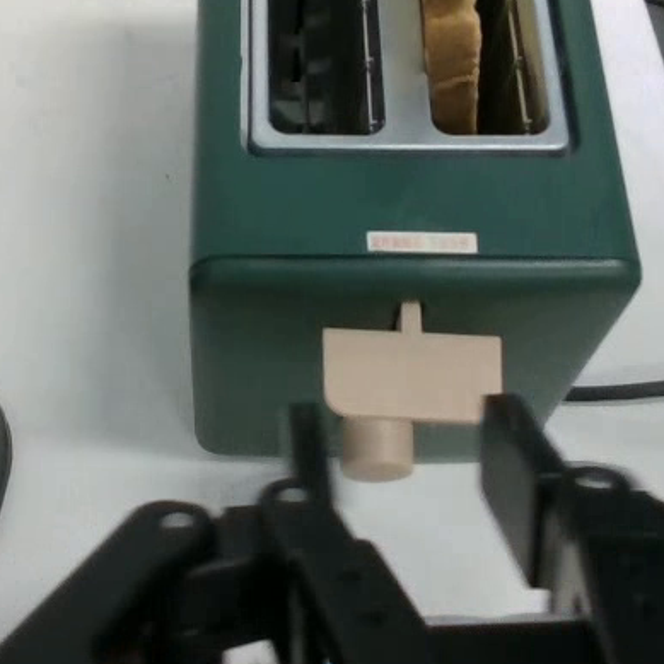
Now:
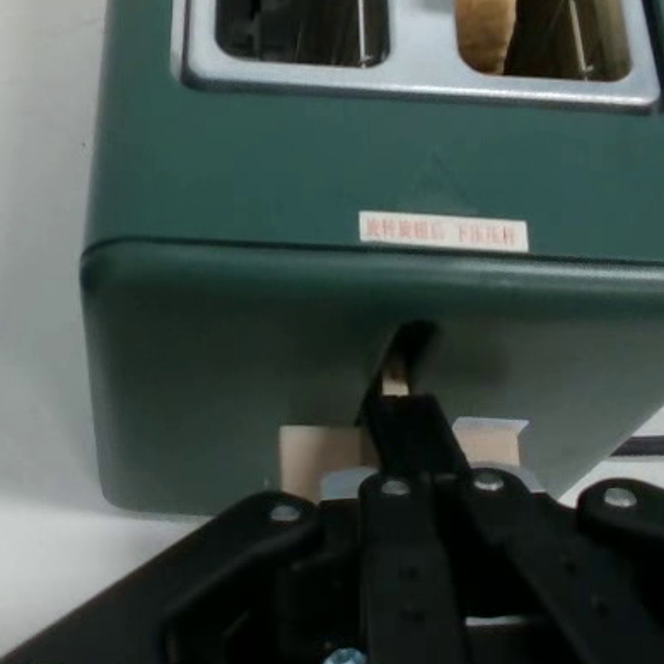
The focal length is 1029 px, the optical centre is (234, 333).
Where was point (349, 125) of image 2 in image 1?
[358, 175]
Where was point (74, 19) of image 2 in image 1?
[155, 76]
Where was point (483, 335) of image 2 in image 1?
[454, 308]
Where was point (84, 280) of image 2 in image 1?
[191, 286]
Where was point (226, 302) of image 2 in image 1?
[283, 294]
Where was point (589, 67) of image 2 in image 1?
[529, 119]
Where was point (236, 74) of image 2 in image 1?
[283, 144]
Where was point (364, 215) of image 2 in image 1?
[370, 234]
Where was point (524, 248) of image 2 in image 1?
[475, 250]
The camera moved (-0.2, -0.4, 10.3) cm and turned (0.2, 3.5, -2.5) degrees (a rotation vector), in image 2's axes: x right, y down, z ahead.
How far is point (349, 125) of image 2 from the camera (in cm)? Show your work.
In image 1: (358, 175)
Lens distortion: small
With the camera's turn undone = (358, 175) rotated by (-0.2, -3.5, 2.5) degrees = (301, 184)
Disparity in y = 184 - 125 = 59 px
Pixels from centre = 184 - 333 = -149 px
Depth = (focal length × move down - pixels from centre × move ahead) / disparity = (1029 × (-0.4) - (-149) × 10.3) / 59 = (-411.6 - (-1534.7)) / 59 = 1123.1 / 59 = 19.0 cm
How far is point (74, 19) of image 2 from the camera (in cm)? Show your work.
In image 1: (155, 76)
Lens distortion: small
With the camera's turn undone = (155, 76) rotated by (-0.2, -3.5, 2.5) degrees = (103, 74)
Disparity in y = 74 - 19 = 55 px
Pixels from centre = 74 - 333 = -259 px
Depth = (focal length × move down - pixels from centre × move ahead) / disparity = (1029 × (-0.4) - (-259) × 10.3) / 55 = (-411.6 - (-2667.7)) / 55 = 2256.1 / 55 = 41.0 cm
